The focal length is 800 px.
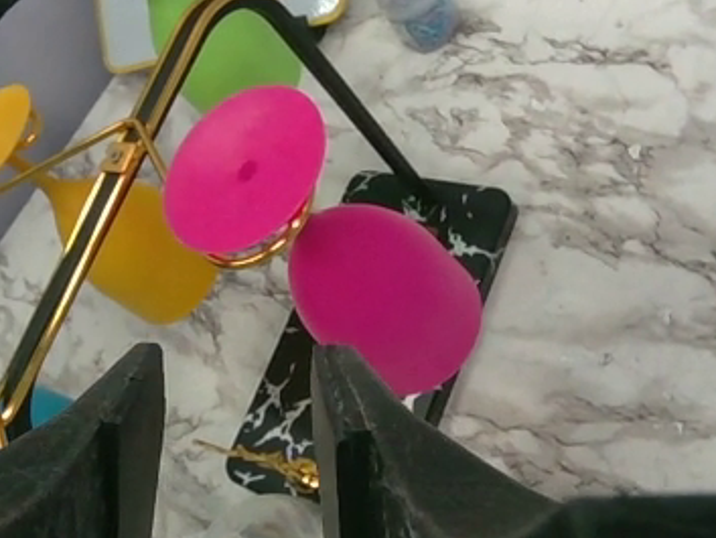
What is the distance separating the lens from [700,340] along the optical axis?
19.65 inches

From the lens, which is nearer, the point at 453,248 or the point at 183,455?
the point at 453,248

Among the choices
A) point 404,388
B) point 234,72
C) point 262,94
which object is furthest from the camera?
point 234,72

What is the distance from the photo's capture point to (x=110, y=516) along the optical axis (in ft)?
0.29

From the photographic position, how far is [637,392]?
0.50 m

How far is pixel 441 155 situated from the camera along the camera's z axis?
2.112ft

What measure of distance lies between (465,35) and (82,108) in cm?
48.3

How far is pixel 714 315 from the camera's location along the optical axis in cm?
50.2

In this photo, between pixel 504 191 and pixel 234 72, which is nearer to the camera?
pixel 234 72

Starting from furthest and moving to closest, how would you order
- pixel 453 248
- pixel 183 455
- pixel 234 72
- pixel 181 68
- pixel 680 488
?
pixel 183 455 > pixel 453 248 > pixel 234 72 > pixel 680 488 > pixel 181 68

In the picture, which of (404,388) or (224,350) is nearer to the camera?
(404,388)

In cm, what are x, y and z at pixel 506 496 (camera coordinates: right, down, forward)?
(1.4, 2.2, 7.9)

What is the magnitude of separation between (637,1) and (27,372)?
520mm

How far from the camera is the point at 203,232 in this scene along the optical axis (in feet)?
1.00

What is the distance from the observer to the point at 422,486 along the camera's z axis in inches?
3.25

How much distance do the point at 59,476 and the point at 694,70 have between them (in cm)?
58.5

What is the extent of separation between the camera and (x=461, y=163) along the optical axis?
63.2 cm

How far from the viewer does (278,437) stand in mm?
575

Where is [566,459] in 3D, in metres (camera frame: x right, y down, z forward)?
(0.126, 0.116, 0.503)

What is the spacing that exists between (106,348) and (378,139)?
34.3cm

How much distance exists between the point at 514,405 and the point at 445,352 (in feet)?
0.48

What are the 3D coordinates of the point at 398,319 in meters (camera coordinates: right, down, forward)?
(0.018, 0.024, 0.385)

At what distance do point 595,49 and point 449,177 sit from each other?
145mm
